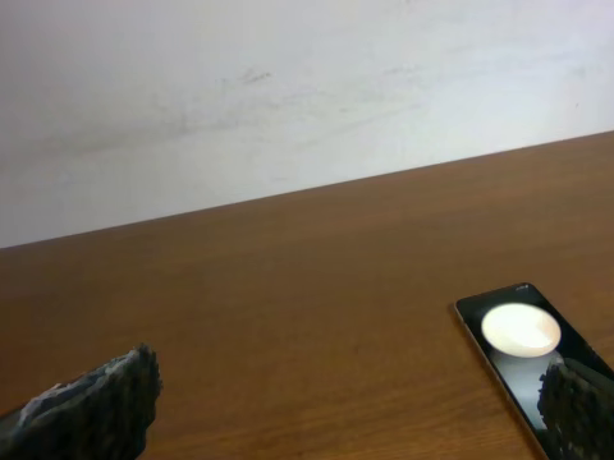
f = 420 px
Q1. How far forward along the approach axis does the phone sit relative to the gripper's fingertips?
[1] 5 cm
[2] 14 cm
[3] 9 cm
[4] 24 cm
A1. 2

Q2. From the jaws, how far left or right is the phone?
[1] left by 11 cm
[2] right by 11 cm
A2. 2

